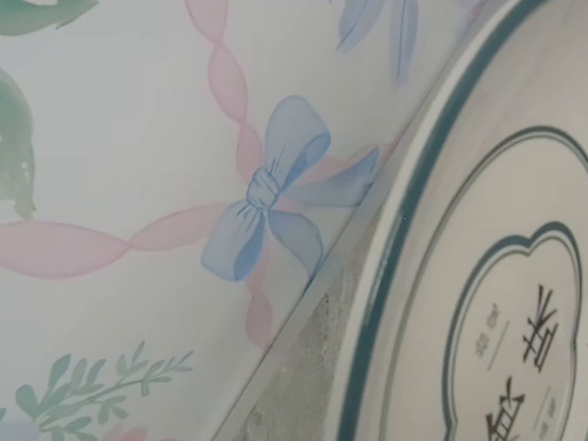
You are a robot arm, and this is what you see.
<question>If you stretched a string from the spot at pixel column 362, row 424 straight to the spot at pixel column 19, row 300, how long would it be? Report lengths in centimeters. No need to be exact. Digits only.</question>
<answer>34</answer>
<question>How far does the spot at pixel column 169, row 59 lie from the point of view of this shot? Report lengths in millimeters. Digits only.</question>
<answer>379</answer>
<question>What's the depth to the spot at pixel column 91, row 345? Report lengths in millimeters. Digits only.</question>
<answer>410</answer>
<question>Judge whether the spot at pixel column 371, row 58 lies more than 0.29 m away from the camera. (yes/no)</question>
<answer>yes</answer>
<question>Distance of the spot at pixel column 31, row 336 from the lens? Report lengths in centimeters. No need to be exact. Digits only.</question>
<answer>38</answer>
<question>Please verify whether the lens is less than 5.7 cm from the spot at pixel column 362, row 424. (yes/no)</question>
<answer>no</answer>
